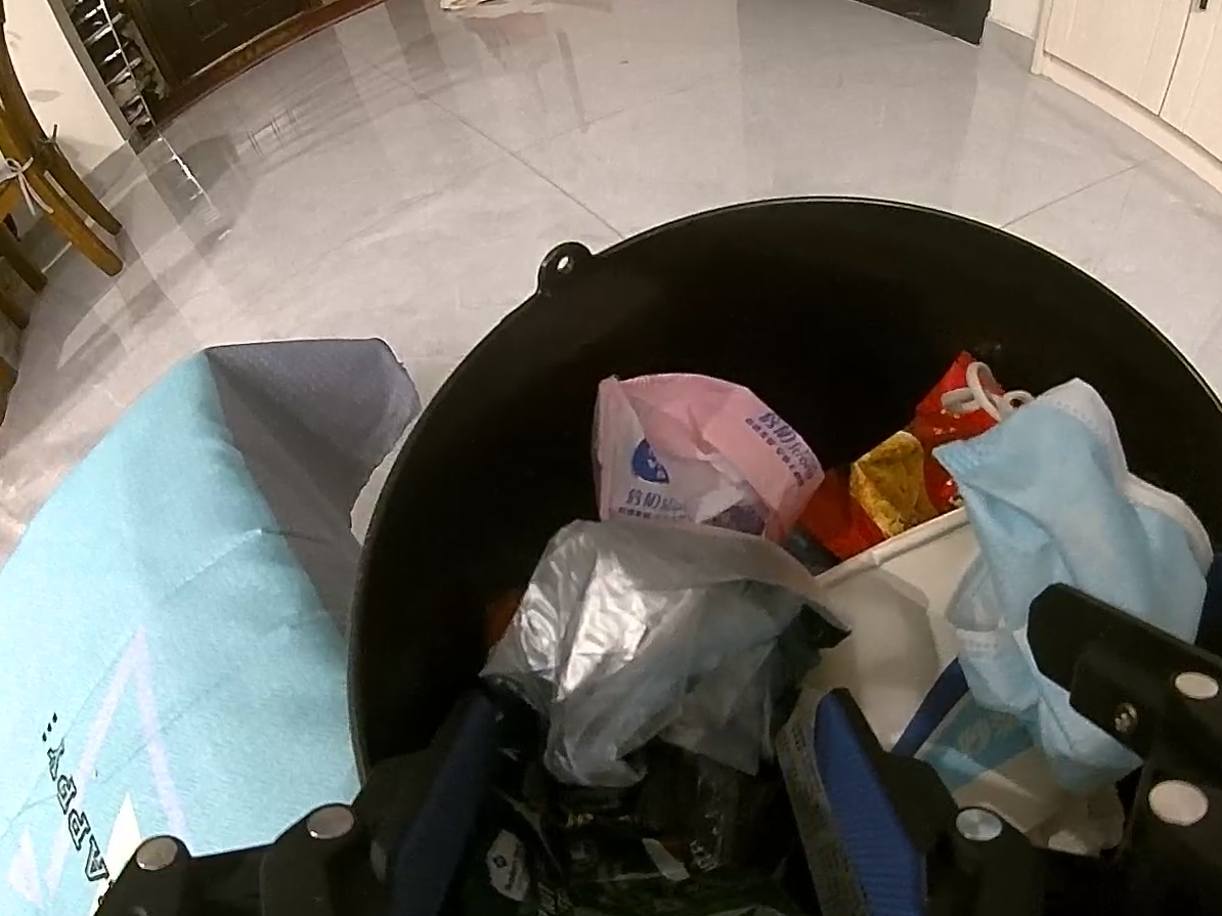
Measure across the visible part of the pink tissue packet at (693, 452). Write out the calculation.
Physical size ≈ 6.5 cm
Opposite edges: (596, 440), (823, 469)
Size in pixels = √((823 − 596)² + (469 − 440)²) = 229 px
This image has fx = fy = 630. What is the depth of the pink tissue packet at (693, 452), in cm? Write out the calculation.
Distance = focal length × physical size ÷ size in pixels = 630 × 6.5 ÷ 229 = 17.9 cm
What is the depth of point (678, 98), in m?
0.900
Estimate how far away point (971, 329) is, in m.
0.173
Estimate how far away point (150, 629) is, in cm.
15.8
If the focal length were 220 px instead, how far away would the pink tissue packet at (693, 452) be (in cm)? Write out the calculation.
Distance = focal length × physical size ÷ size in pixels = 220 × 6.5 ÷ 229 = 6.2 cm
